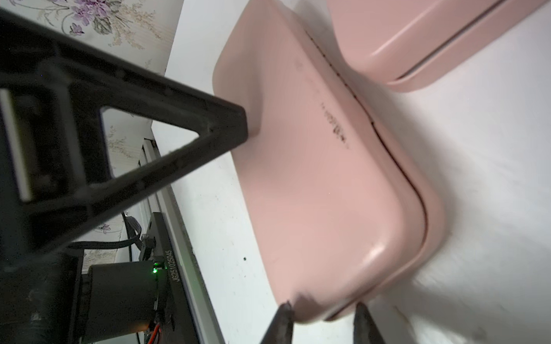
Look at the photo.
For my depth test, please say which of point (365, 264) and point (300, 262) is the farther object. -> Point (300, 262).
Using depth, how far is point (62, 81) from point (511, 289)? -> 0.143 m.
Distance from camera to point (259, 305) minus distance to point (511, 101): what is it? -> 0.099 m.
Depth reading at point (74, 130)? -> 0.092 m.
